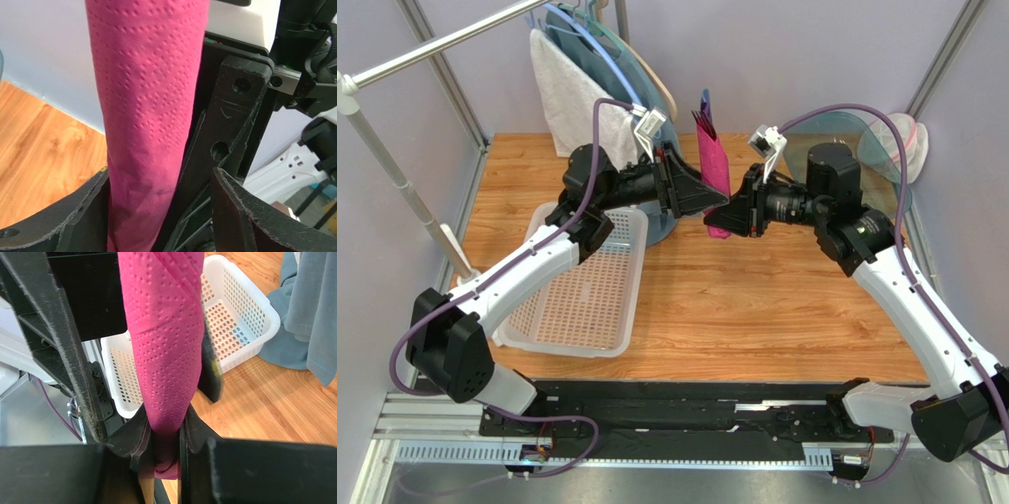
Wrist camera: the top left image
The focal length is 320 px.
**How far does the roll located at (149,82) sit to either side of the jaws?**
left 0.4 cm

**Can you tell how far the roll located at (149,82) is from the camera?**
9.0 cm

